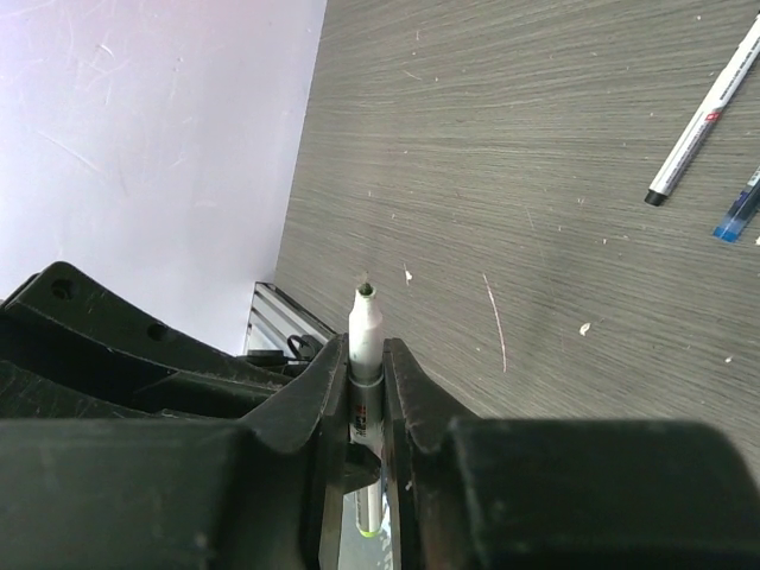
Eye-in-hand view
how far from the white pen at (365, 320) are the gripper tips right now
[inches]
1.7
